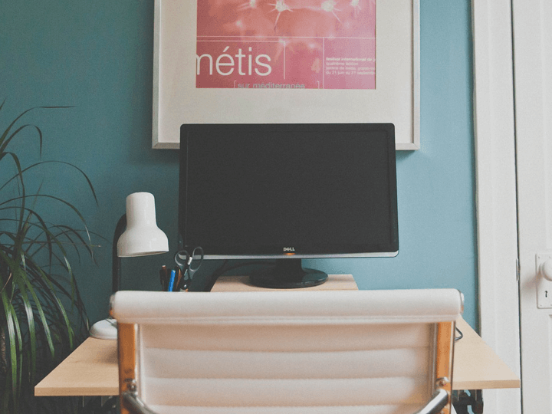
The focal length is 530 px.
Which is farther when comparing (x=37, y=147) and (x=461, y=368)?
(x=37, y=147)

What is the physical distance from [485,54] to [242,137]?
0.82 metres

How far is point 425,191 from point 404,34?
489mm

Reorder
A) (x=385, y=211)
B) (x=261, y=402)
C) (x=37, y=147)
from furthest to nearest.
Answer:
1. (x=37, y=147)
2. (x=385, y=211)
3. (x=261, y=402)

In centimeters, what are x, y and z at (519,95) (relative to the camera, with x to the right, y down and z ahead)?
(77, -35, 159)

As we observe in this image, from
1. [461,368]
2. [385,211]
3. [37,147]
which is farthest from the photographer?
[37,147]

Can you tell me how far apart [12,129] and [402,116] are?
1199mm

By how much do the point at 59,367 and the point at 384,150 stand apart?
36.3 inches

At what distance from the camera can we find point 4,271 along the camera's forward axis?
4.63 ft

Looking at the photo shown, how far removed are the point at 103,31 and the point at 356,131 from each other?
0.87 metres

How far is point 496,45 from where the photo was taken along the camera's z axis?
1.60 metres

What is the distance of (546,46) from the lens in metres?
1.60

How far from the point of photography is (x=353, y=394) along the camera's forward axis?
76 centimetres

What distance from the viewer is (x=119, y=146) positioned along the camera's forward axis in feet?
5.48

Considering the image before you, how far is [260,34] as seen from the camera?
162 cm

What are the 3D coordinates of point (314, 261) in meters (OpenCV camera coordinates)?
(0.12, 0.17, 1.63)

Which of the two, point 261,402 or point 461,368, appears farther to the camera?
point 461,368

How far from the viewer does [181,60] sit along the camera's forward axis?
5.36 ft

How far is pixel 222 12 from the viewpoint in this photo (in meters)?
1.63

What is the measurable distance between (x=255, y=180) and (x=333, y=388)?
0.75 meters

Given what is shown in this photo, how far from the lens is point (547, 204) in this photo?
158cm

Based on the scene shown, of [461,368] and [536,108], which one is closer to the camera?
[461,368]

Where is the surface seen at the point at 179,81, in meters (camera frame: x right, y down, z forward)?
(-0.29, -0.38, 1.63)
